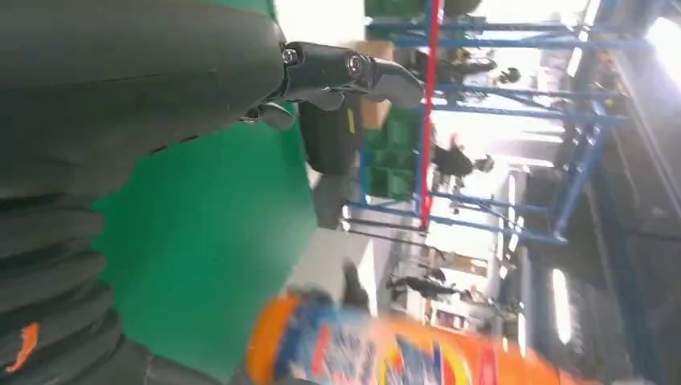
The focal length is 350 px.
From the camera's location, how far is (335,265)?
5.675 ft
